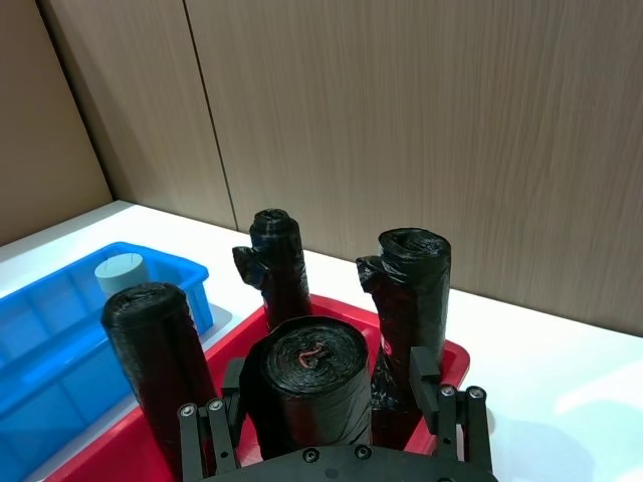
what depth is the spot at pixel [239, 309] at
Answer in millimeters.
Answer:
479mm.
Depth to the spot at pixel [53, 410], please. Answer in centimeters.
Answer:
31.4cm.
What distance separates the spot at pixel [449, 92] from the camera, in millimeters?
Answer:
369mm.
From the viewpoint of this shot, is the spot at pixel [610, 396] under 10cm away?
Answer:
No.
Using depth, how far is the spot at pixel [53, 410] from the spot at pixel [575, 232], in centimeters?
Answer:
46.9cm.
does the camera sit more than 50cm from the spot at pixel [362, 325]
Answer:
No.
